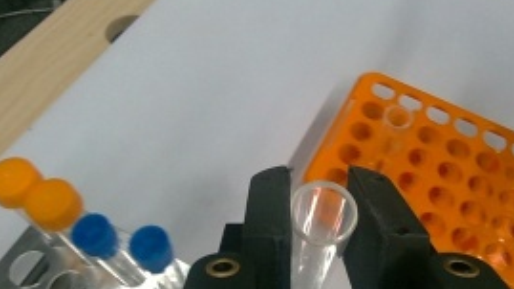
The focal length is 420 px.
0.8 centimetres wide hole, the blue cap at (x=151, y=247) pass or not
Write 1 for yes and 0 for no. 0
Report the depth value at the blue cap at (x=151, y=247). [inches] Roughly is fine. It's about 7 inches away.
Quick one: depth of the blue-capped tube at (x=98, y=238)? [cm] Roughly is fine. I'd say 17 centimetres.
